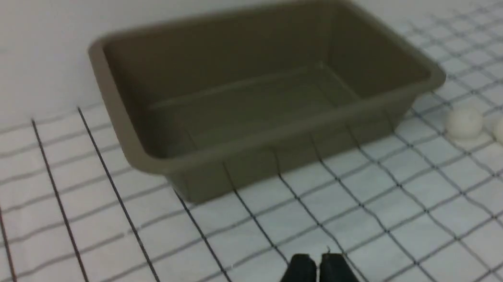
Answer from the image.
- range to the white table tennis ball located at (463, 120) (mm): 500
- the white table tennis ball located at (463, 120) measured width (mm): 41
